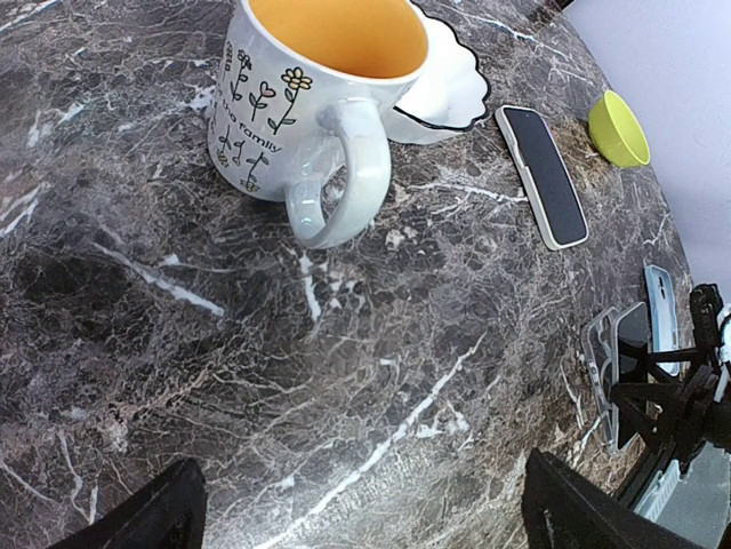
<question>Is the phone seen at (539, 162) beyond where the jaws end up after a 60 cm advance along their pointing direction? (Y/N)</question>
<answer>N.</answer>
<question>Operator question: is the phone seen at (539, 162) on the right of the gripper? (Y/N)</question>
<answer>Y.</answer>
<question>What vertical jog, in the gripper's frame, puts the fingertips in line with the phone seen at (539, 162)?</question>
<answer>Up 4.8 cm.</answer>
